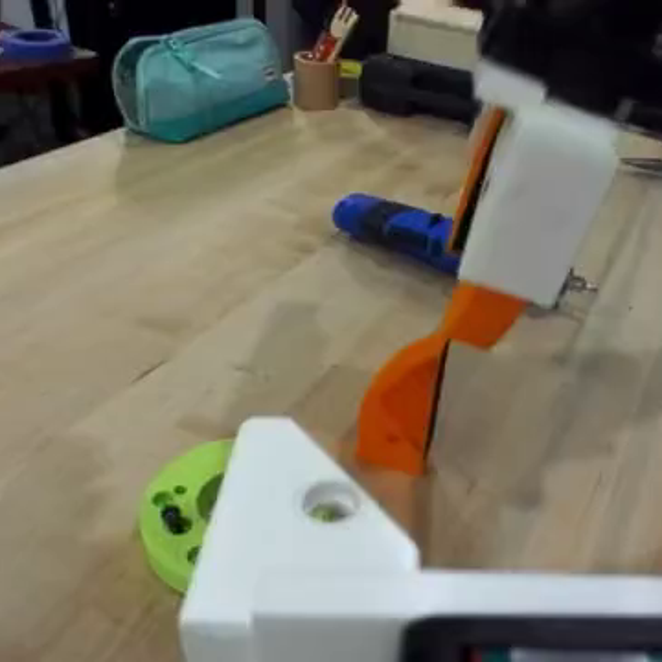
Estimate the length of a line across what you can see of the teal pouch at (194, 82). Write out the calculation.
Physical size ~ 20.1 cm
Edge pixels: (114, 97), (280, 67)
Size in pixels = sqrt((280 - 114)**2 + (97 - 67)**2) = 169 px
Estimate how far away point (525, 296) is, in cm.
21.6
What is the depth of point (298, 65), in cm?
84.2
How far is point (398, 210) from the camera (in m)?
0.56
